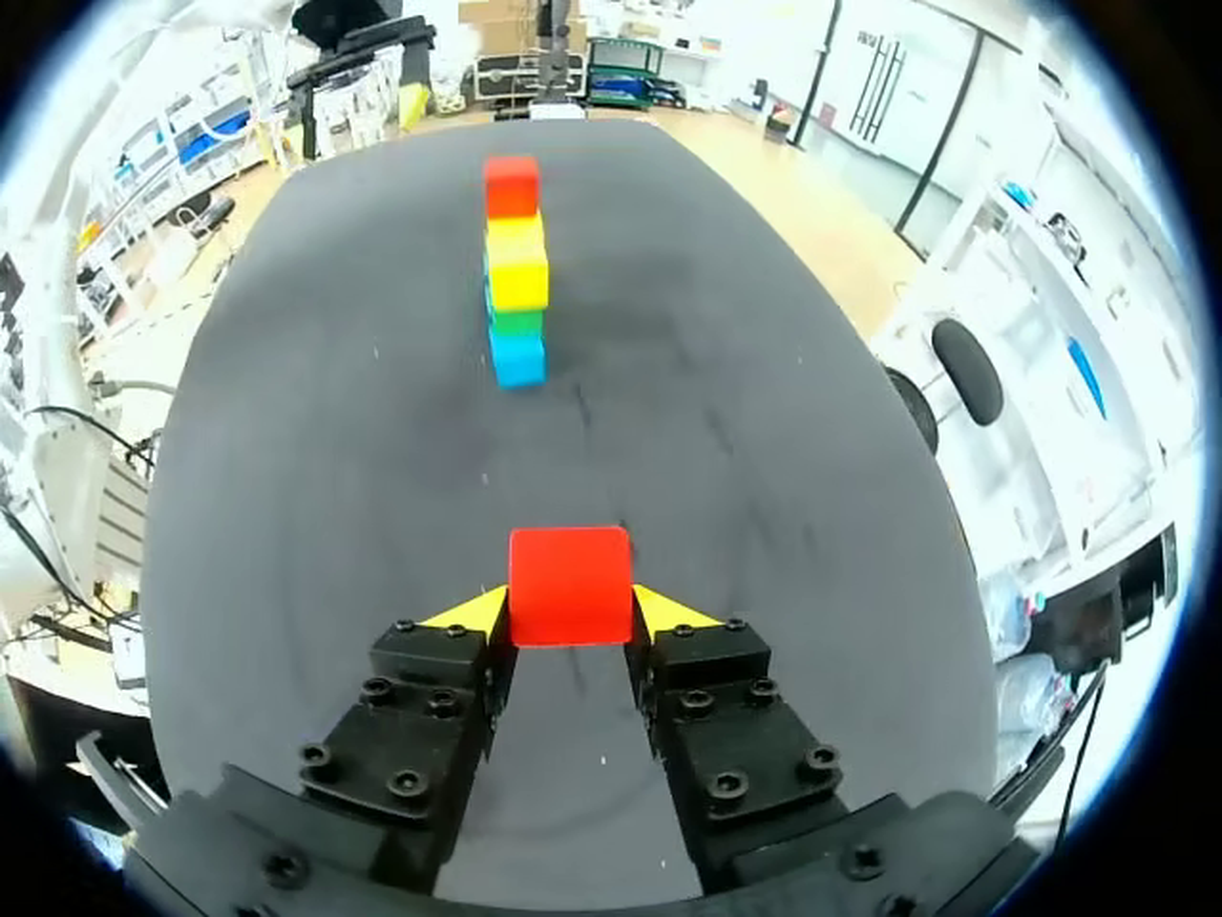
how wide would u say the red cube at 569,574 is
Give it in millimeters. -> 29 mm
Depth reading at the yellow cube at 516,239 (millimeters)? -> 199 mm
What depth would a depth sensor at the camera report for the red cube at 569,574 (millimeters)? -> 92 mm
